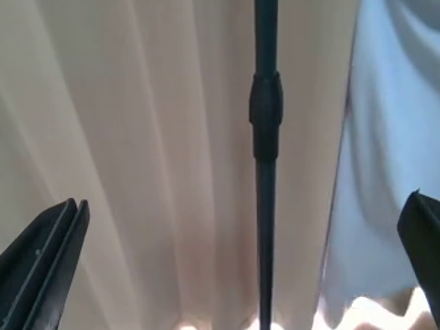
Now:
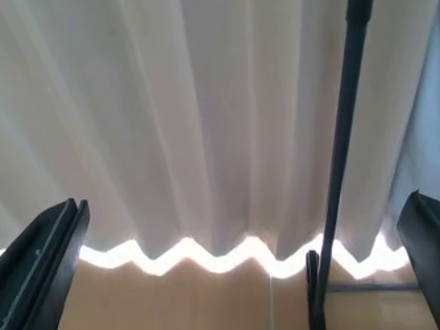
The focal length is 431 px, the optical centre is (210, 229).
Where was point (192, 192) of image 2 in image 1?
[119, 295]
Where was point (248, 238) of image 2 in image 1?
[183, 329]
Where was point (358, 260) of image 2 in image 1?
out of view
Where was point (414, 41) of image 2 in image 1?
[324, 142]
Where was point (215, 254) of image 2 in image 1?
out of view
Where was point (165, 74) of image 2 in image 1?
[75, 189]
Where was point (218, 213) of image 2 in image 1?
[148, 312]
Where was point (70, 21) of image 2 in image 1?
out of view
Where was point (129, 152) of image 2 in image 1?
hidden
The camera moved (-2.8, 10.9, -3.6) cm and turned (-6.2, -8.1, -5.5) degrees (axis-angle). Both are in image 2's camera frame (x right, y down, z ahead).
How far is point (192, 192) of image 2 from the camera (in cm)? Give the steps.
In image 1: (119, 295)
Lens distortion: small
With the camera's turn undone = (119, 295) rotated by (6.2, 8.1, 5.5) degrees = (178, 241)
Disparity in y = 241 - 192 = 49 px
Pixels from centre = 241 - 229 = 12 px
Depth = (focal length × move down - pixels from centre × move ahead) / disparity = (431 × 10.9 - 12 × (-3.6)) / 49 = (4697.9 - (-43.2)) / 49 = 4741.1 / 49 = 96.8 cm
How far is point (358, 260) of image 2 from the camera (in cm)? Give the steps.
In image 1: out of view, so can't triangulate
Estimated depth ≈ 108.2 cm
